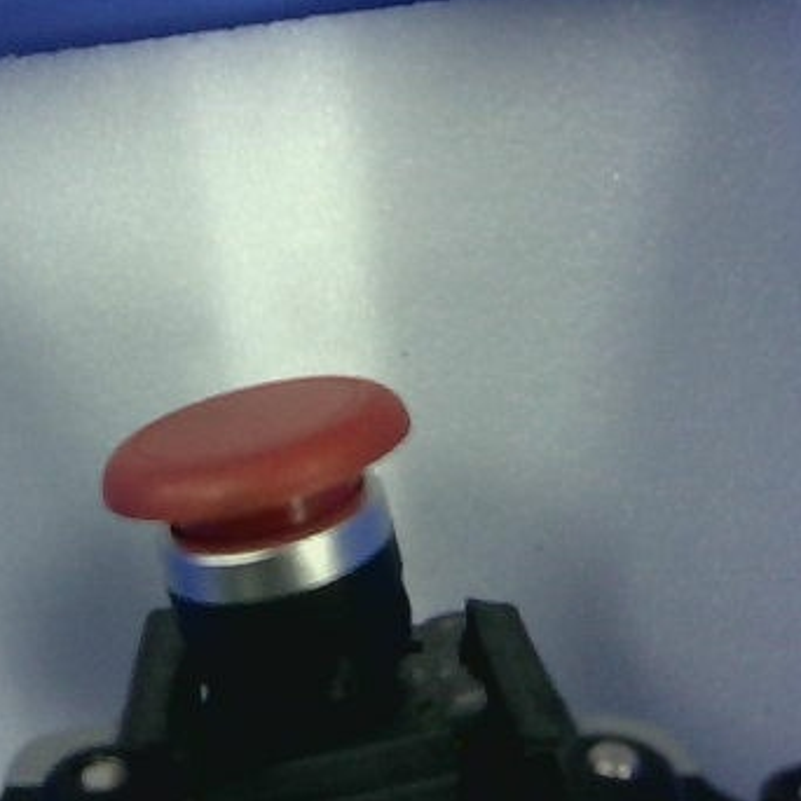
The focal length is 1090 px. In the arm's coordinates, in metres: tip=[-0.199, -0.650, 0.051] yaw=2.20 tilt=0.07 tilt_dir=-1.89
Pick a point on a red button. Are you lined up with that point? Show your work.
Red button: pixel (256, 467)
Going straight down, the gripper lands at: (328, 673)
Gap right in the image: about -0.009 m
Gap up in the image: about 0.036 m
Image right, in the arm's axes = (cos(yaw), sin(yaw)) = (cos(2.20), sin(2.20)) = (-0.589, 0.808)
Image up, in the arm's axes = (-sin(yaw), cos(yaw)) = (-0.808, -0.589)
Move = gap right * image right + gap up * image up = -0.009 * (-0.589, 0.808) + 0.036 * (-0.808, -0.589) = (-0.024, -0.028) m
New position = tip + move = (-0.199, -0.650) + (-0.024, -0.028) = (-0.223, -0.678) m
Length of the move = sqrt((-0.024)^2 + (-0.028)^2) = 0.037 m
Lined up (within 0.02 m)? 0.037 >= 0.02, so no
